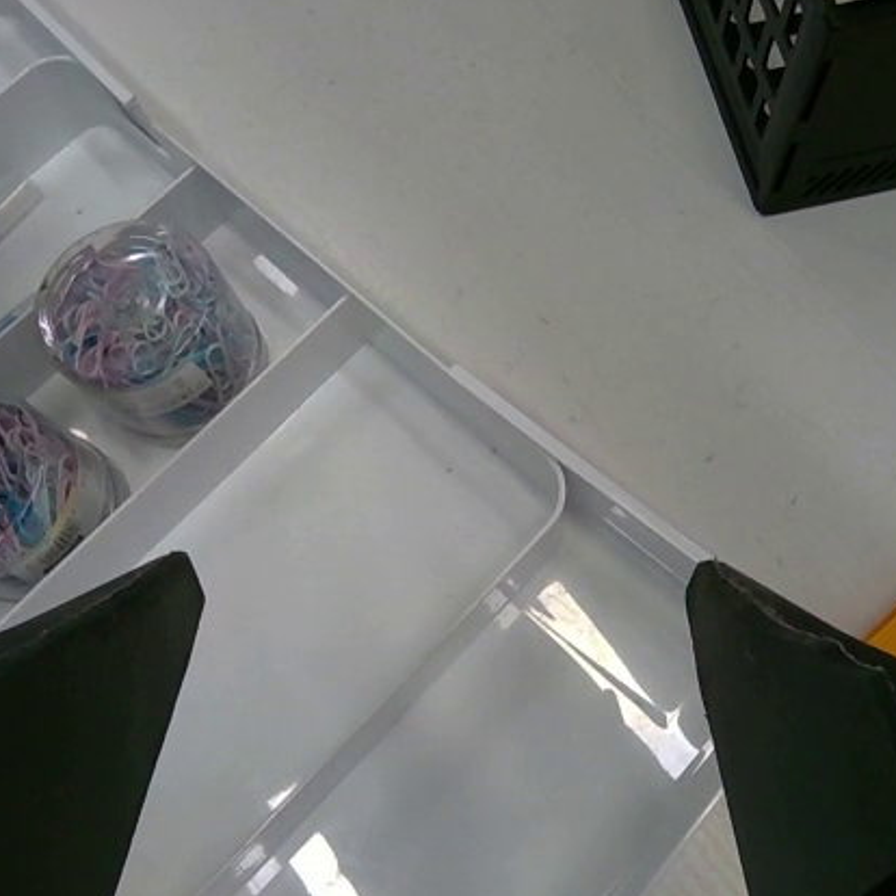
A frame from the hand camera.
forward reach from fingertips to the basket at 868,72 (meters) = 0.175
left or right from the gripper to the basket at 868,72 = right
